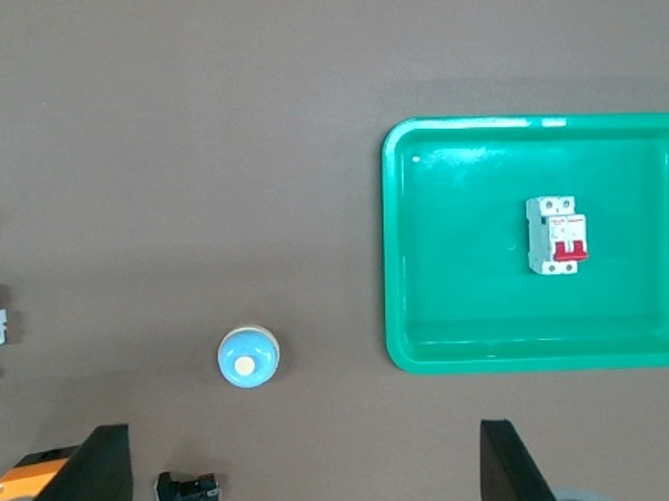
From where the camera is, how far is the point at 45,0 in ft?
1.96

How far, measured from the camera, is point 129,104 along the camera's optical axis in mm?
612

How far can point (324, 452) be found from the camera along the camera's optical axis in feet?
2.17

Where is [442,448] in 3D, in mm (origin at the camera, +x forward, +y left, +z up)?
(661, -119, -216)

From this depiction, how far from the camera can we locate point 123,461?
148 mm

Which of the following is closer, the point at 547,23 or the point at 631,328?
the point at 547,23

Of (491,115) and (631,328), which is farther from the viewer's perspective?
(631,328)

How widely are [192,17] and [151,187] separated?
0.596ft

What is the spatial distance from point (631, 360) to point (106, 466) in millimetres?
607

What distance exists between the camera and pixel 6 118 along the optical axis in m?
0.61

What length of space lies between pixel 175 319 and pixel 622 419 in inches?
19.68

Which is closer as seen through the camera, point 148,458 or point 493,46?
point 493,46

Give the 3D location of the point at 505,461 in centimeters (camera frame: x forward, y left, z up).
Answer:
(12.8, -3.6, -4.5)

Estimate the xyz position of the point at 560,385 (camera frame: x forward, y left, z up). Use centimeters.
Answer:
(65.2, -24.8, -14.7)

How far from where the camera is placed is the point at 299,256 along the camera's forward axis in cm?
63.3

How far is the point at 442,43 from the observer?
60.6 cm

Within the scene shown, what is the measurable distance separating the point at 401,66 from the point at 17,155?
41.2 centimetres

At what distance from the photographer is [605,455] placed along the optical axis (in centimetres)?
66.3

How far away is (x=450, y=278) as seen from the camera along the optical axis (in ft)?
2.09

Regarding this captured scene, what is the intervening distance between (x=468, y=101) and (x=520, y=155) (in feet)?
0.26

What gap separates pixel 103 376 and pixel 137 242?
15.0 cm
